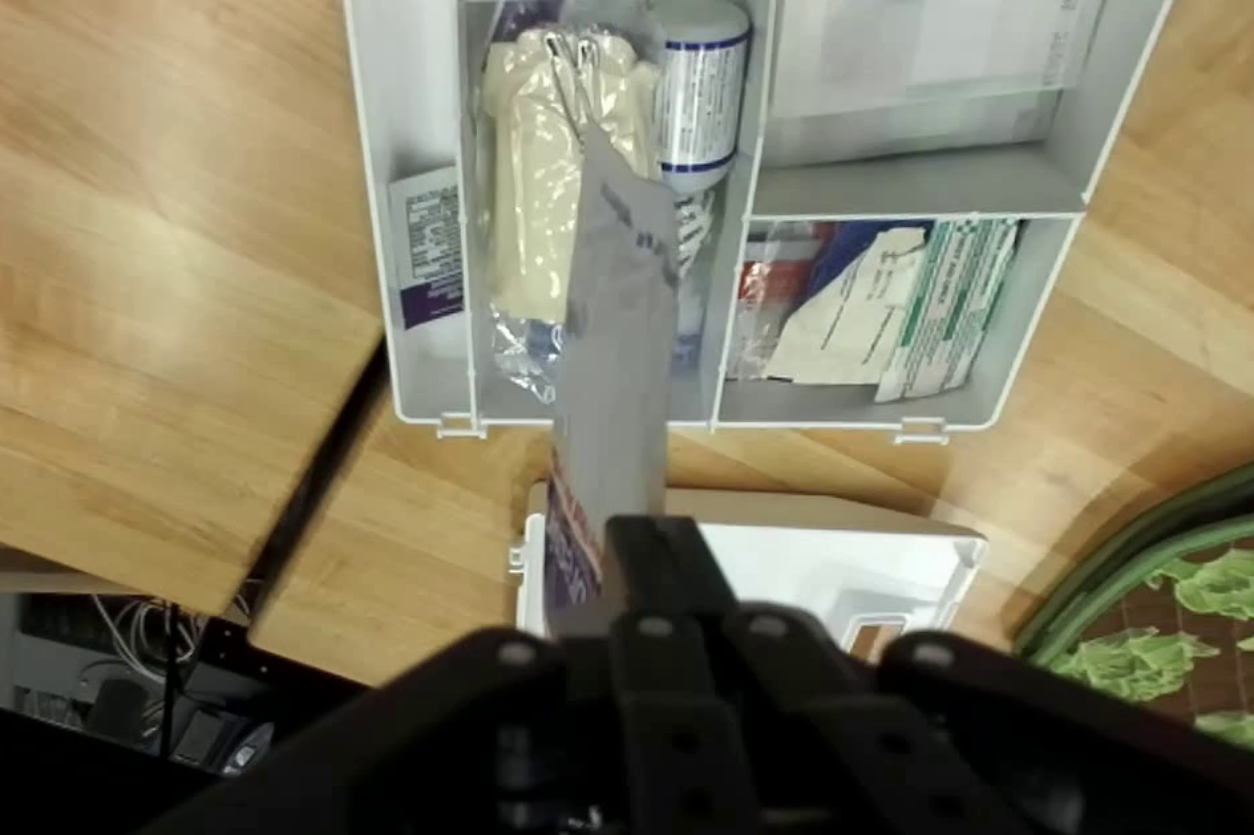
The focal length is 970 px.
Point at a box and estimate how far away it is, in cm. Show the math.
Position in the image: (419, 41)
Endpoints: (728, 177), (1070, 240)
Span in the image = √((1070 - 728)² + (240 - 177)²) = 348 px
Real span ≈ 11.3 cm
Distance = focal length × real span / span in the image = 970 × 11.3 / 348 = 31.5 cm
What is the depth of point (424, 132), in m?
0.336
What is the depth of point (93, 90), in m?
0.344
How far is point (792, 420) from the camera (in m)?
0.379
